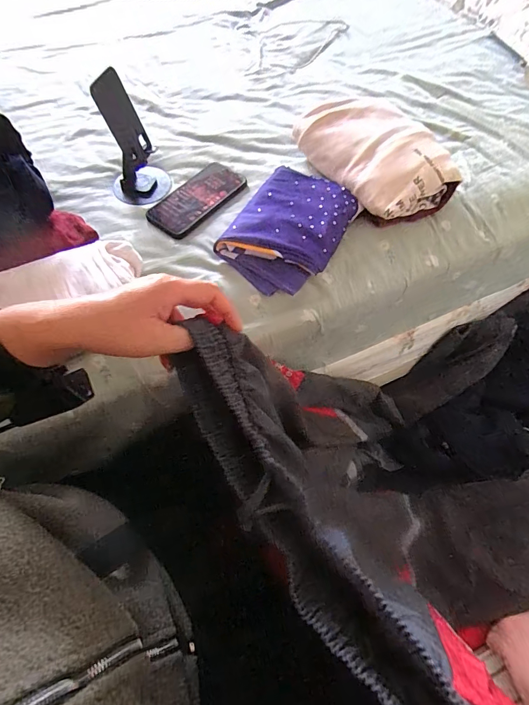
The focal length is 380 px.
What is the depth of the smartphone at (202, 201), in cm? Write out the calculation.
Edges: (159, 230), (235, 172)
Actual size across the view ≈ 15.2 cm
Size in pixels = √((235 − 159)² + (230 − 172)²) = 96 px
Depth = focal length × actual size ÷ size in pixels = 380 × 15.2 ÷ 96 = 60.2 cm
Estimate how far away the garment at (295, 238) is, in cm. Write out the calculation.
Edges: (336, 183), (252, 285)
Actual size across the view ≈ 19.6 cm
Size in pixels = √((336 − 252)² + (285 − 183)²) = 132 px
Depth = focal length × actual size ÷ size in pixels = 380 × 19.6 ÷ 132 = 56.4 cm
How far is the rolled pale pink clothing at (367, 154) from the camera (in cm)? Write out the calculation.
Edges: (320, 105), (440, 208)
Actual size across the view ≈ 24.9 cm
Size in pixels = √((440 − 320)² + (208 − 105)²) = 158 px
Depth = focal length × actual size ÷ size in pixels = 380 × 24.9 ÷ 158 = 59.9 cm
